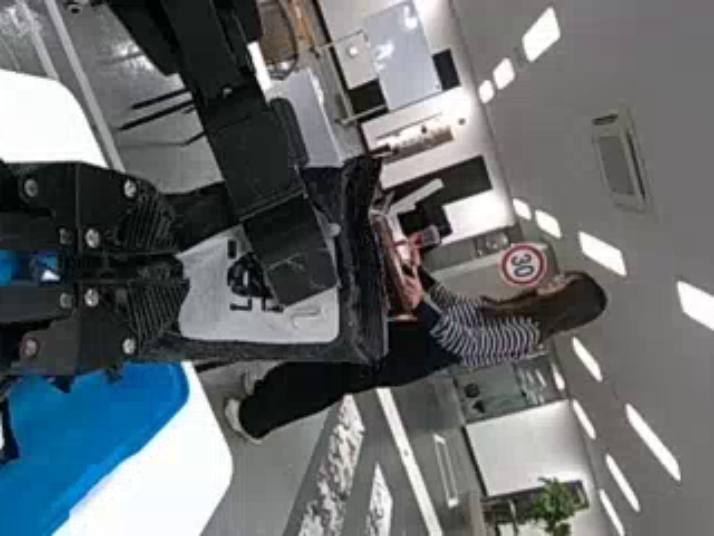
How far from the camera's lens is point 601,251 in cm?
518.3

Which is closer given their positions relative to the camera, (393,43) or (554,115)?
(554,115)

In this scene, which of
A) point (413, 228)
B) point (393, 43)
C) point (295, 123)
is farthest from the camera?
point (393, 43)

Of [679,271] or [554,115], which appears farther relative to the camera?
[554,115]

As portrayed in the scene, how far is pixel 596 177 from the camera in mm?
4687

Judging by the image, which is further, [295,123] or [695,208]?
[695,208]

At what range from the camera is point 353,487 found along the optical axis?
11.036ft

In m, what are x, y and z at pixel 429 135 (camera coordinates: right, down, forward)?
(1.183, -2.189, 8.012)

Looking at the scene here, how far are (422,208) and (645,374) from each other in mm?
4101

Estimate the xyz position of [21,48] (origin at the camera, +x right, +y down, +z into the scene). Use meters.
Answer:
(-1.146, -0.751, 1.591)

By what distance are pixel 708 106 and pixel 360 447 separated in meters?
3.220

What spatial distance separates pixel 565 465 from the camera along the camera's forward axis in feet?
30.642

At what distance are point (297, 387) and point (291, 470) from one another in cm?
85.0

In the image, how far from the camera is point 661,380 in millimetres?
4761

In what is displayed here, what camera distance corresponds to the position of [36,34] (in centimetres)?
166.6

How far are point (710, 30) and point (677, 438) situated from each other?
3.947m

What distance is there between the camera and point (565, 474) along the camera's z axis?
30.594 feet

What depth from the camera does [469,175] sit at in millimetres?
8079

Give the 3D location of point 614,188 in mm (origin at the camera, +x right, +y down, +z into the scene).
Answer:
(2280, -704, 4358)

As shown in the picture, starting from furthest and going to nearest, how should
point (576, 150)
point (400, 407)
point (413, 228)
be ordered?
point (400, 407) > point (576, 150) > point (413, 228)

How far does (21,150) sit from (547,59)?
5.234 meters

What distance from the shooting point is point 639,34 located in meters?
3.216

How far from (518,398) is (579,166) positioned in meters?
5.882
